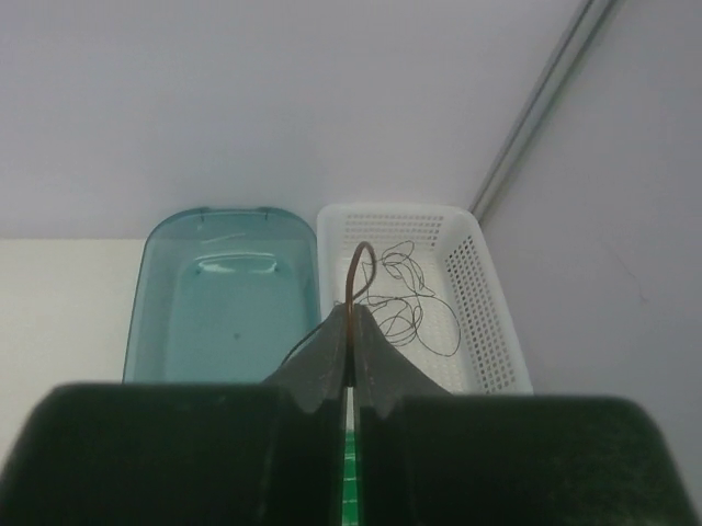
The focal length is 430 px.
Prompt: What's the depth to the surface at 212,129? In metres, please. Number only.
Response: 0.555

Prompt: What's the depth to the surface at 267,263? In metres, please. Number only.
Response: 0.722

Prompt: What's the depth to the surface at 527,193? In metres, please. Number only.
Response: 0.617

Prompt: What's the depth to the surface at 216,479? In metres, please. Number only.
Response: 0.030

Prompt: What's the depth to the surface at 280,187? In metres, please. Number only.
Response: 0.653

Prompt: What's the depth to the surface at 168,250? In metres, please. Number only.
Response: 0.651

